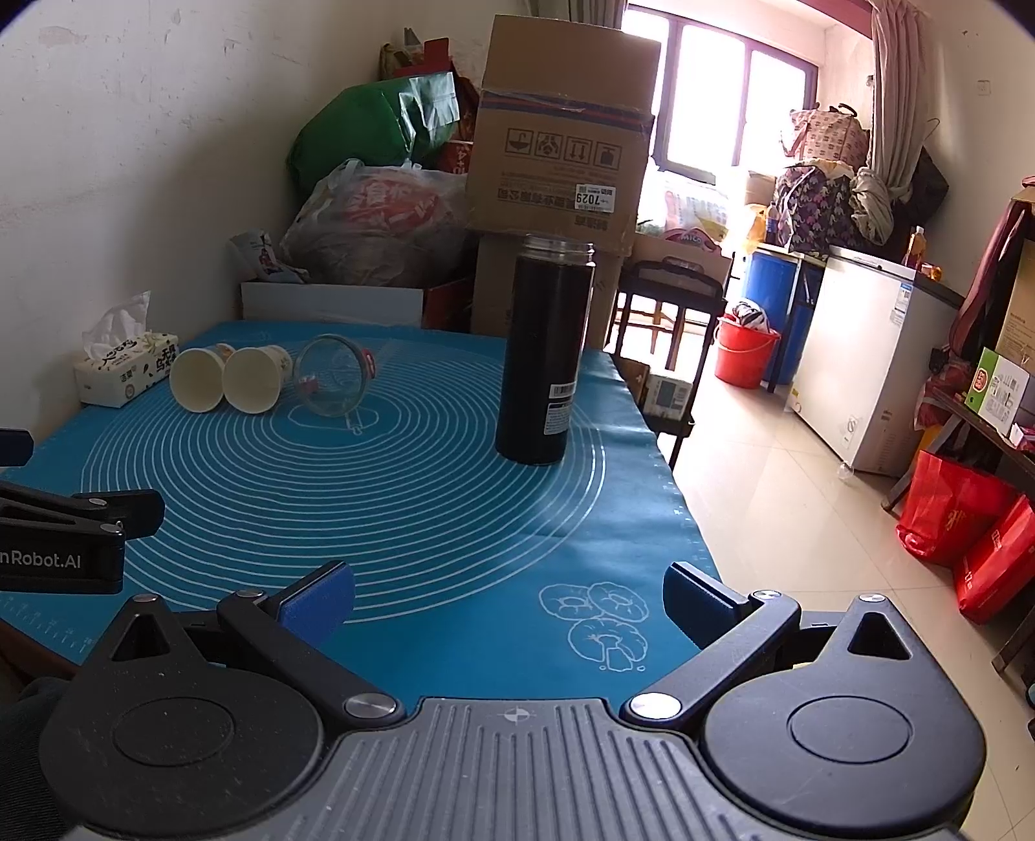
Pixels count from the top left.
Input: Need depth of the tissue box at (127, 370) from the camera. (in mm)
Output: ~402 millimeters
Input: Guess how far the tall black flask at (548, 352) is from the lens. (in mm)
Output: ~370 millimeters
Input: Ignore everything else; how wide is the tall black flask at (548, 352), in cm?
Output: ~6.0 centimeters
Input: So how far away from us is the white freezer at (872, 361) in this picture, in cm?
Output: ~141.1 centimeters
